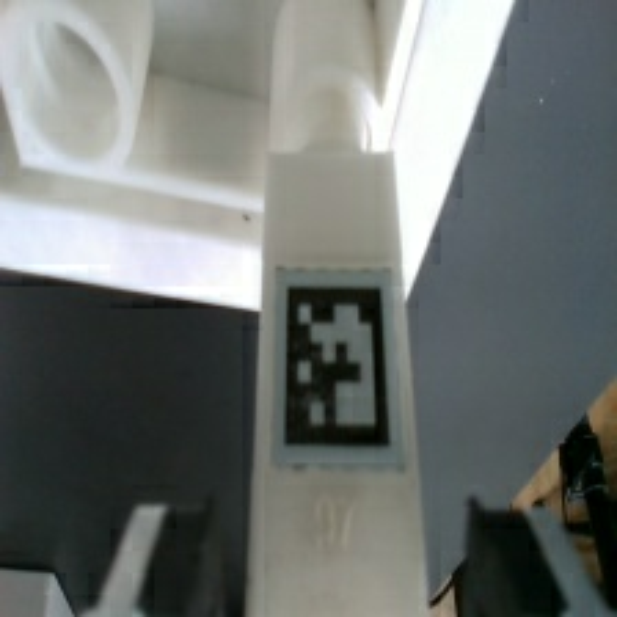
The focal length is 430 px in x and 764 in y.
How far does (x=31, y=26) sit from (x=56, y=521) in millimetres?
262

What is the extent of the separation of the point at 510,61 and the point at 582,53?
2.4 cm

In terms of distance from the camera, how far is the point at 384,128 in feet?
0.40

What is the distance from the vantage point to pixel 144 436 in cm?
25.8

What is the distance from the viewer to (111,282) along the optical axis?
0.15 metres

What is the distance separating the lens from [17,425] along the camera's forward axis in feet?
0.82

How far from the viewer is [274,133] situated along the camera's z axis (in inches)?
4.87

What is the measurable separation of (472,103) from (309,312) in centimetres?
6.4

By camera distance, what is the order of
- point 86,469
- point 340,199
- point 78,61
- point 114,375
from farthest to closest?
point 86,469 → point 114,375 → point 78,61 → point 340,199

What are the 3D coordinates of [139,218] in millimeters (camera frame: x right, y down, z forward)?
(-54, -15, 134)

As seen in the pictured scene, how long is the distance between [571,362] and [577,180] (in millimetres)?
82

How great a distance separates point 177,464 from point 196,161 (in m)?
0.17

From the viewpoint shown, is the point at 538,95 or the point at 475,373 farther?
the point at 475,373

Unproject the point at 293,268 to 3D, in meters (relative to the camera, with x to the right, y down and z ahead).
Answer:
(-0.004, -0.004, 0.081)

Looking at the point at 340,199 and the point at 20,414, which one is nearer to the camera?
the point at 340,199

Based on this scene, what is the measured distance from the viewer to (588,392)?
9.67 inches

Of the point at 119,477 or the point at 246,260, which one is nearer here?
the point at 246,260

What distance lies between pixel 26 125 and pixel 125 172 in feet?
0.08

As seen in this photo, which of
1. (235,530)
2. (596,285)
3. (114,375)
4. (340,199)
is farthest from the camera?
(235,530)

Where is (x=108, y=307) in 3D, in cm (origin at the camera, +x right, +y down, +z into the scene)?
(-9.4, 0.1, 20.1)

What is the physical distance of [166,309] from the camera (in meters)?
0.20

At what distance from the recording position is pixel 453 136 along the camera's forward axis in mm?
121

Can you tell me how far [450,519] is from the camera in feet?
1.07
